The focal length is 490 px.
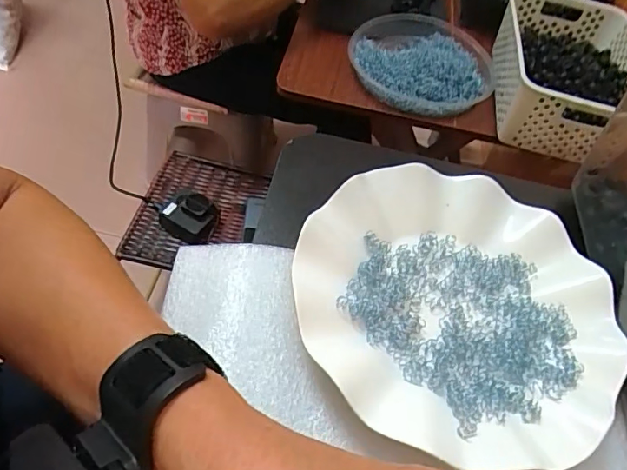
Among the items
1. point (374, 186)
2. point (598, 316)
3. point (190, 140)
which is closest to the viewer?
point (598, 316)

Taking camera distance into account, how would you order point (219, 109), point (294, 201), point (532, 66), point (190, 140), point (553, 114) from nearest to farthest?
point (294, 201), point (553, 114), point (532, 66), point (219, 109), point (190, 140)

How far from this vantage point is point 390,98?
2.441 ft

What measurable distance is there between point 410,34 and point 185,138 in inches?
27.99

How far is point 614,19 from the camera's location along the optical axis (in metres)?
0.840

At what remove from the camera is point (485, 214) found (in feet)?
1.071

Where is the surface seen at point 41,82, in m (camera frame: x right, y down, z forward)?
(-0.899, -0.502, 1.620)

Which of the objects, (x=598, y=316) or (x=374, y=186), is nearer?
(x=598, y=316)

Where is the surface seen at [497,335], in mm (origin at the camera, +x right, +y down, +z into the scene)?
(104, 57, 276)

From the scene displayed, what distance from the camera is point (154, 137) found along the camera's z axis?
43.70 inches

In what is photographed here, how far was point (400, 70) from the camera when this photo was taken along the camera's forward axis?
757 millimetres

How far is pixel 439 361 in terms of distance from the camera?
0.857ft

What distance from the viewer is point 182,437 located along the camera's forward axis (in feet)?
0.577

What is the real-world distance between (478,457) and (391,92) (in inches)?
23.97

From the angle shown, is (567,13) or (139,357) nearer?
(139,357)

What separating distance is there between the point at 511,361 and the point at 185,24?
82.3cm

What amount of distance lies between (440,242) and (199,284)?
15.3cm

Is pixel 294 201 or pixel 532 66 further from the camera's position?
pixel 532 66

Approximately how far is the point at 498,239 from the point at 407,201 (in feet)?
0.210

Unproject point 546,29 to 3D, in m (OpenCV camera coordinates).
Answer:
(0.427, -0.377, 0.885)

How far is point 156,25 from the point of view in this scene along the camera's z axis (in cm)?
87.4

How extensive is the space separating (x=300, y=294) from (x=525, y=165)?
584 millimetres

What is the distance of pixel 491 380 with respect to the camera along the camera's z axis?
0.256m
